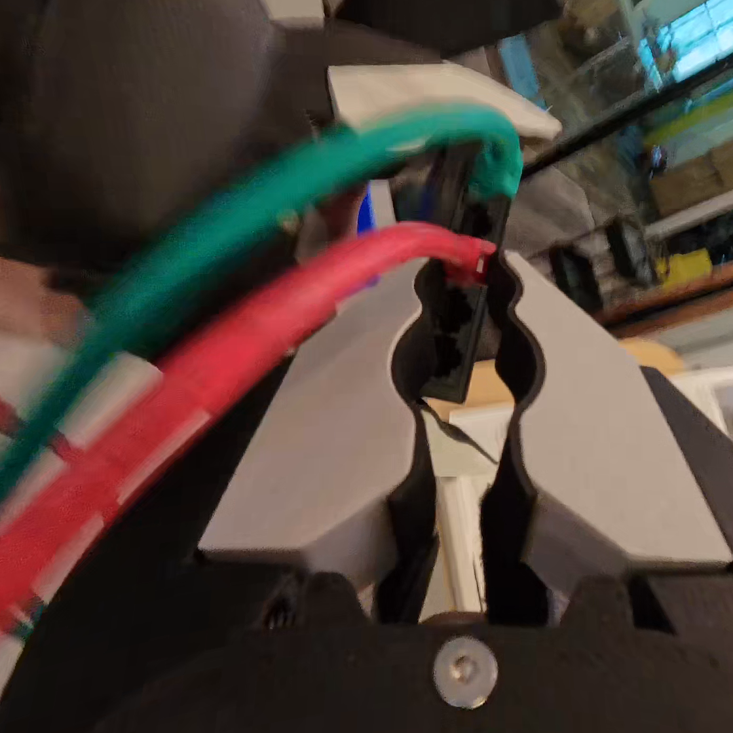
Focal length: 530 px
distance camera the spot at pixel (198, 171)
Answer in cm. About 6.5 centimeters
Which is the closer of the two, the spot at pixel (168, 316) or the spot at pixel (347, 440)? The spot at pixel (347, 440)
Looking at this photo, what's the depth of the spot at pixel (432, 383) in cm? About 16.8 centimeters
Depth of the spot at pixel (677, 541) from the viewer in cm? About 6.2 centimeters
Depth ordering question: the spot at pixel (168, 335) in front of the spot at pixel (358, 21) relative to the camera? Yes
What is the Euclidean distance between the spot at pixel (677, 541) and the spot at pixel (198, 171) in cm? About 7.3 centimeters
